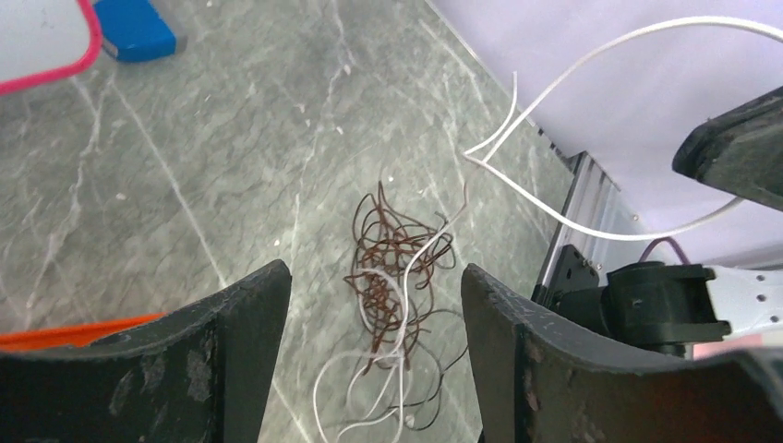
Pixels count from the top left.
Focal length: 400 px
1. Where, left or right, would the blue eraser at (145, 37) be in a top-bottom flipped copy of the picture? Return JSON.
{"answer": "left"}
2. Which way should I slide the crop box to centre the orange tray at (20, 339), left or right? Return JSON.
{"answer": "left"}
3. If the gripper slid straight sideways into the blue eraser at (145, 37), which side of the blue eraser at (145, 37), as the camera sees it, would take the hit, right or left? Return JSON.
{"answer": "right"}
